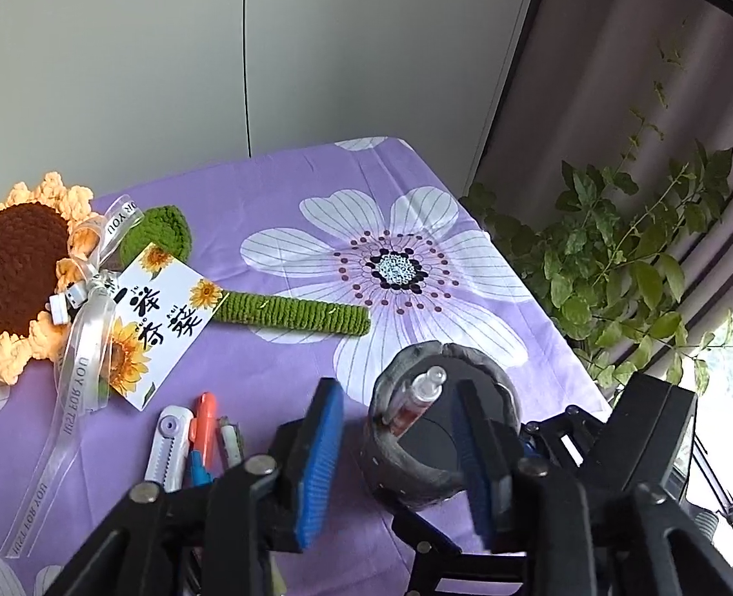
Operator: What's the camera depth reading for pixel (317, 24)?
a: 30.1 centimeters
b: 83.3 centimeters
c: 50.1 centimeters
Robot: c
Operator: Give the depth of pixel (167, 207) relative to the camera.
a: 32.7 centimeters
b: 247.9 centimeters
c: 126.2 centimeters
d: 64.3 centimeters
Robot: a
Operator: Pixel (246, 441) — depth?
a: 89.3 centimeters
b: 46.6 centimeters
c: 12.7 centimeters
d: 24.3 centimeters
Robot: d
